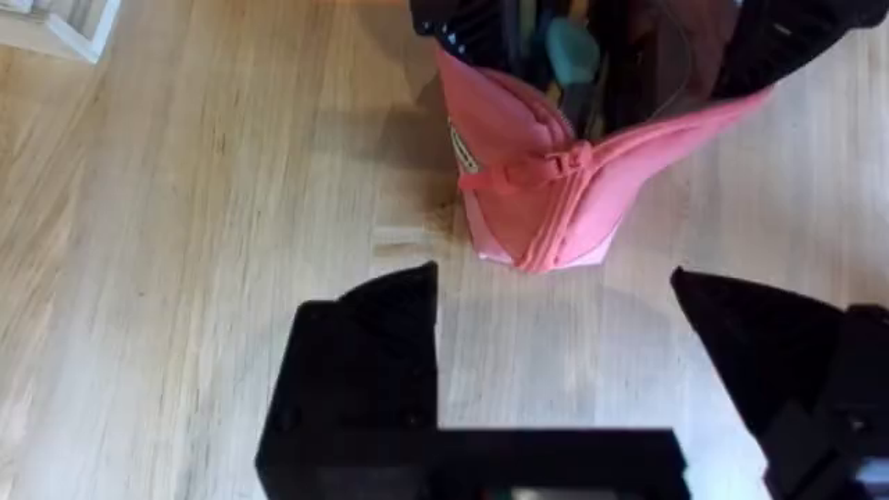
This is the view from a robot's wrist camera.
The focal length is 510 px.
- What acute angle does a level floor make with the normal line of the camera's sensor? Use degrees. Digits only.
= 81
